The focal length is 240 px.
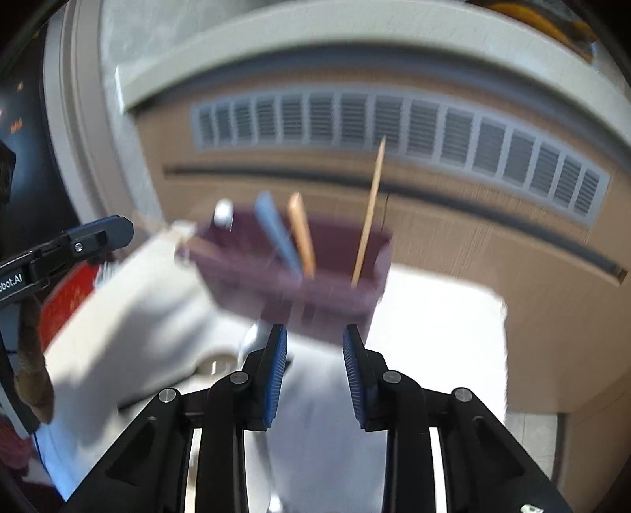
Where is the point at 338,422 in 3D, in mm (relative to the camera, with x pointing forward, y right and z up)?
(183, 22, -136)

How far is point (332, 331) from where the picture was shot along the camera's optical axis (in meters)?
0.217

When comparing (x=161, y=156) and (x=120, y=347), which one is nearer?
(x=120, y=347)

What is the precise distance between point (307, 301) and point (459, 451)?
16.0 cm

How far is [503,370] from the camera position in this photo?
0.191 metres

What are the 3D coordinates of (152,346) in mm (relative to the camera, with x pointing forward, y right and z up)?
(242, -201, -97)

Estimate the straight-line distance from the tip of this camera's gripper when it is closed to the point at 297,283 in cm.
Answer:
5.0

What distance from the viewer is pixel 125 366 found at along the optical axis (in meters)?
0.216

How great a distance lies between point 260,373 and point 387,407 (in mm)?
47

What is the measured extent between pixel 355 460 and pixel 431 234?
0.263 meters

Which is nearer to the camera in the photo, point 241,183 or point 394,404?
point 394,404

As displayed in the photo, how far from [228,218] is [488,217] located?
0.300 metres

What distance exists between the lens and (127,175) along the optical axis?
1.233ft

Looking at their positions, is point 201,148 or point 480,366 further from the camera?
point 201,148

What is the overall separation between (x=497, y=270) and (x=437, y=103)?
22.1 centimetres

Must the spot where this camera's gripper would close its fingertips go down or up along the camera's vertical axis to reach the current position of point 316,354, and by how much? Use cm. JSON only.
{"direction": "down", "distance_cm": 5.2}

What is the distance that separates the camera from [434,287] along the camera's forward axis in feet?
0.954

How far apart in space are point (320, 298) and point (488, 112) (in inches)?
9.65

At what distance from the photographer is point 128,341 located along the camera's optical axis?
244mm

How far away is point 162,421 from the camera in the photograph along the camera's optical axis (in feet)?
0.167

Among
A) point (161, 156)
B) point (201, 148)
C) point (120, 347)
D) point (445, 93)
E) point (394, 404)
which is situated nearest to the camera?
point (394, 404)

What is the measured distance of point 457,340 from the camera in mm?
231

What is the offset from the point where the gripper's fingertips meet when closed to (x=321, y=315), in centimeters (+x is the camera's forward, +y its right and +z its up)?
(7.3, 0.5, -0.3)

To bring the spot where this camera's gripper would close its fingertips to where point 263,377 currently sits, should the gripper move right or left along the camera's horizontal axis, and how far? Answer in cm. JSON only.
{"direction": "left", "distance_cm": 1.9}

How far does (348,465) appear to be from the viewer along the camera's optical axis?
0.152m

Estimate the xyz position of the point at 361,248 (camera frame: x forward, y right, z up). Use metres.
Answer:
(0.217, 0.043, 0.018)

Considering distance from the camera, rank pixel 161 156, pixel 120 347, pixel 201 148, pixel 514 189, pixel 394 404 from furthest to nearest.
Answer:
pixel 161 156, pixel 201 148, pixel 120 347, pixel 514 189, pixel 394 404
